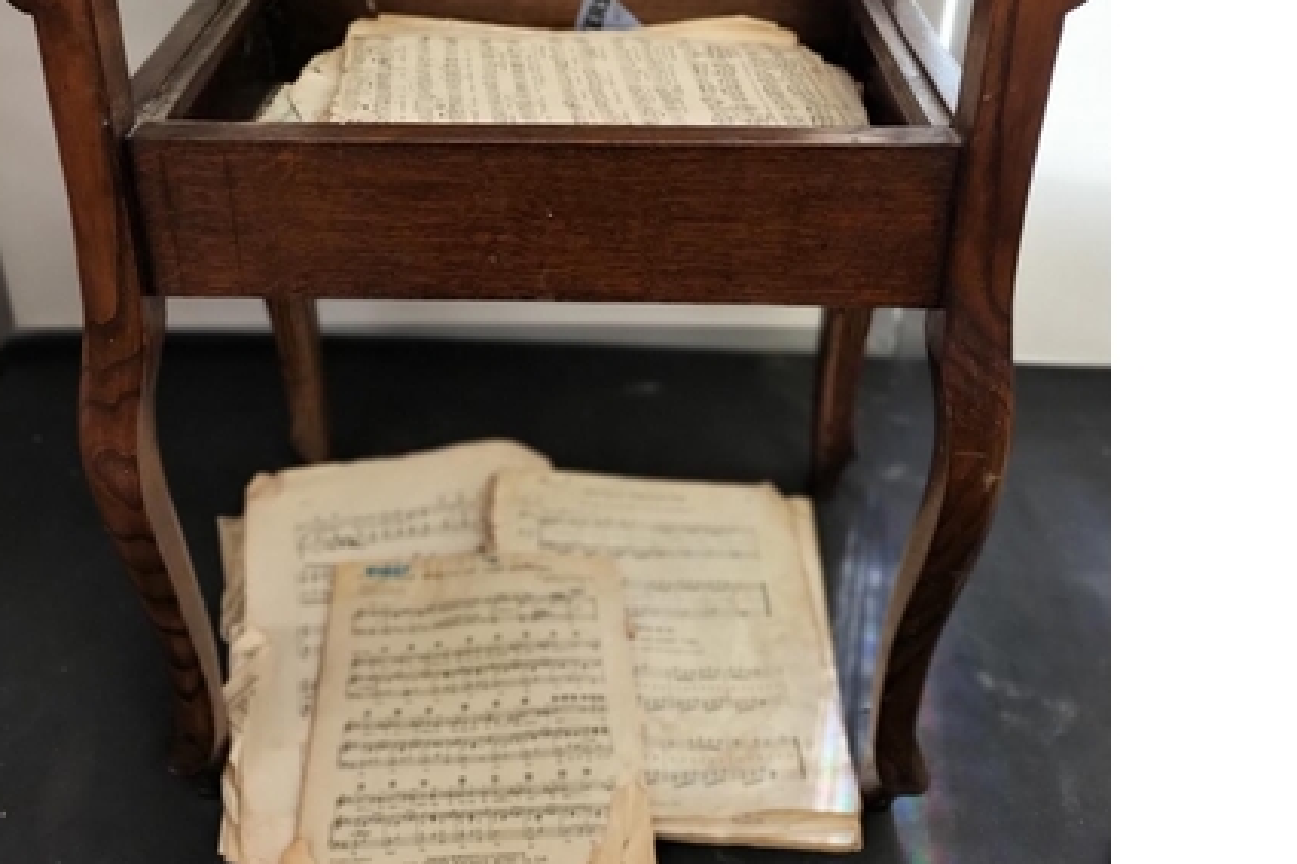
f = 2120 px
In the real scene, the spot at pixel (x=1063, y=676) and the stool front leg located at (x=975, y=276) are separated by 0.42 metres, point to point.
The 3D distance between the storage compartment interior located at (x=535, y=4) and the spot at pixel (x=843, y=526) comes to 0.45 metres.
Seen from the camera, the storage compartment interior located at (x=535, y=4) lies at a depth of 1.38 metres.
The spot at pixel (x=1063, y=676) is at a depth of 1.41 metres.
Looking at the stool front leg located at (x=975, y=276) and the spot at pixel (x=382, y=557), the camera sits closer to the stool front leg located at (x=975, y=276).
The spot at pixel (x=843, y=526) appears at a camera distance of 1.53 metres.
